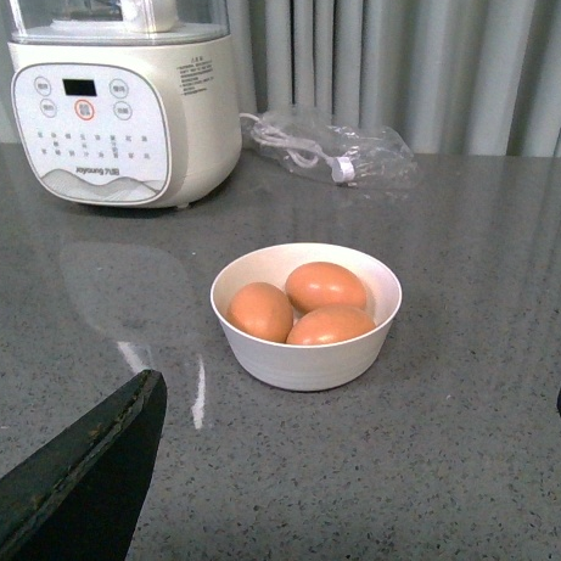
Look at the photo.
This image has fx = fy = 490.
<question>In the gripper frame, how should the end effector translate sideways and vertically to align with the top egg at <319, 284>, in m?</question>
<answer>Left: 0.005 m, down: 0.097 m.</answer>
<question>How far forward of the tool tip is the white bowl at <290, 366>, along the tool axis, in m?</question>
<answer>0.129 m.</answer>
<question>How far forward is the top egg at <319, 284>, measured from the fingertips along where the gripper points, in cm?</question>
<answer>20.1 cm.</answer>
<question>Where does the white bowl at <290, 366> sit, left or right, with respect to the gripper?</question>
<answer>Left.</answer>
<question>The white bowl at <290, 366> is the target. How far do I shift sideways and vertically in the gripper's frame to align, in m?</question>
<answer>Left: 0.021 m, down: 0.107 m.</answer>
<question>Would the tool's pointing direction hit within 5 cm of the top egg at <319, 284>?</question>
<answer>No.</answer>
